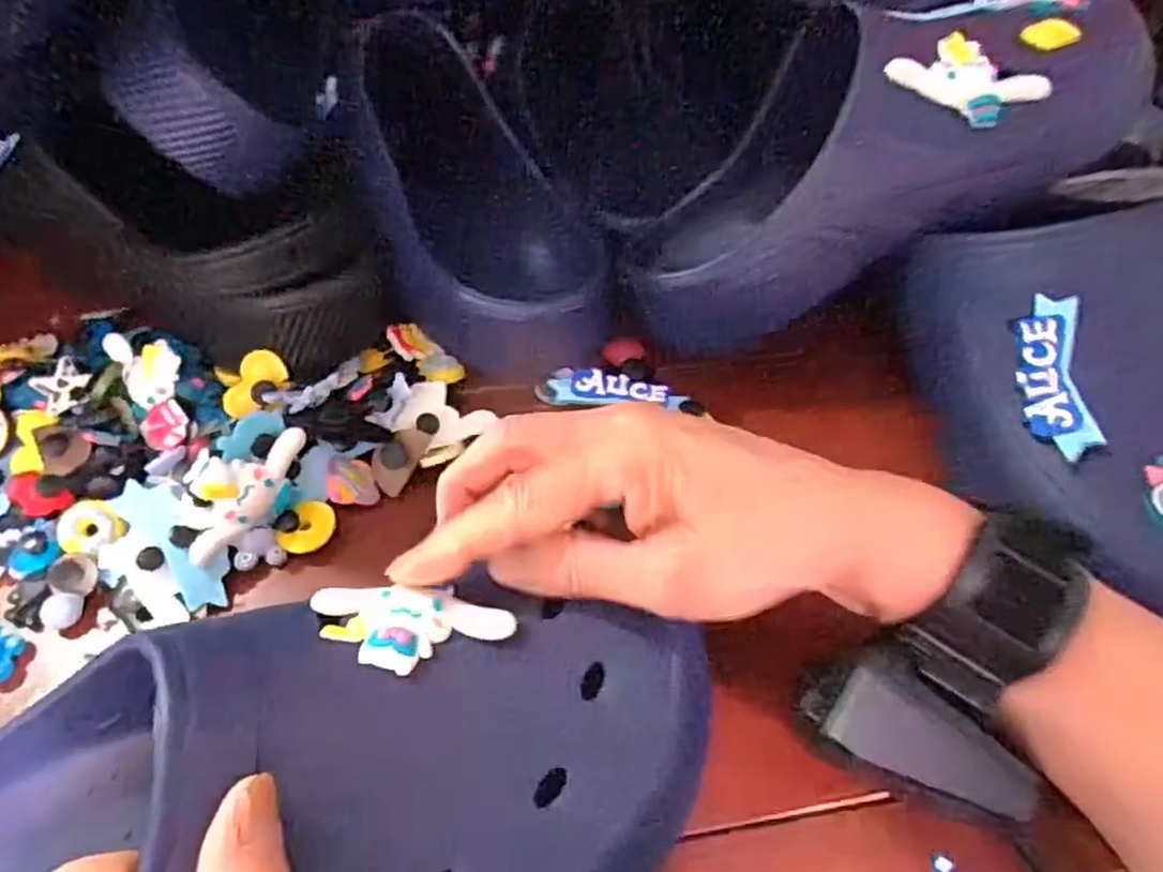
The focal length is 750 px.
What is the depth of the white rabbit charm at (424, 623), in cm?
22.1
